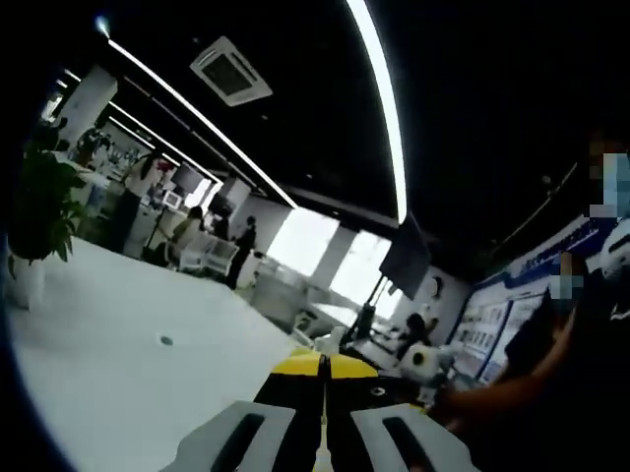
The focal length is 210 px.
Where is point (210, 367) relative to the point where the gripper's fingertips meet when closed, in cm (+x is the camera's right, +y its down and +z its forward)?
(-31.4, 25.3, 32.4)

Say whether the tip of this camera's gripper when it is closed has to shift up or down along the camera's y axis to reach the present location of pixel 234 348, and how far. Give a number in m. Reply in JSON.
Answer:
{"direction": "down", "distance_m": 0.270}

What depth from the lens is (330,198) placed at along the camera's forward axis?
4.646m

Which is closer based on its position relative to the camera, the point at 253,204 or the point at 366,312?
the point at 366,312

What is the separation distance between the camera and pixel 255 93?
170.4 centimetres

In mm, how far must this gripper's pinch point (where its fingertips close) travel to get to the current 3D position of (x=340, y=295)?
4909

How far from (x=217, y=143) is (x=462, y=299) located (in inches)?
271.49

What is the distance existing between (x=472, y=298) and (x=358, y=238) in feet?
10.264

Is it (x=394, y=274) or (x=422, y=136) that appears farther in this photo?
(x=422, y=136)

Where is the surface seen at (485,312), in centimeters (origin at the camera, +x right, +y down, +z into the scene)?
(249.1, 87.1, 246.0)

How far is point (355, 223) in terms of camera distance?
5327 mm

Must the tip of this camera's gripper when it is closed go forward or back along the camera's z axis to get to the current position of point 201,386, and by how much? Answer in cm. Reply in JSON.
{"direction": "forward", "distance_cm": 22.9}

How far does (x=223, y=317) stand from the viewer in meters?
0.814

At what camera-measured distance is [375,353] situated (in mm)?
1085

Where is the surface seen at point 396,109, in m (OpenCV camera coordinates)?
(0.586, -1.222, 1.349)

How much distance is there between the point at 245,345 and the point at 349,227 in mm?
4948

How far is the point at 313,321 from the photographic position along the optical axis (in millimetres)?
2414

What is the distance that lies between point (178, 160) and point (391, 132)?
265.51 inches

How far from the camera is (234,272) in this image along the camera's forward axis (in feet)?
11.387

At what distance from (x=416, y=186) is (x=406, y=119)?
117.4cm

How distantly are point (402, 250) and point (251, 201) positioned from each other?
631.1 cm

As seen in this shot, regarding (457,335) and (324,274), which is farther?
(324,274)

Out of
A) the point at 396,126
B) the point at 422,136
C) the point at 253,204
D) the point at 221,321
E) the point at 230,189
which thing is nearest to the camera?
the point at 221,321

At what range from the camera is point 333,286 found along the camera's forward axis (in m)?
5.065

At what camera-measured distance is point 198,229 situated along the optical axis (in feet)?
7.345

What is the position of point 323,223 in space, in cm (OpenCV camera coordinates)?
(-6.5, -88.6, 565.5)

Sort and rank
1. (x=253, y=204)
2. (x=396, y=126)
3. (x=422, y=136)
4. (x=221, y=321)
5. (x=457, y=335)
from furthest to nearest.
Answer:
(x=253, y=204) → (x=457, y=335) → (x=422, y=136) → (x=396, y=126) → (x=221, y=321)
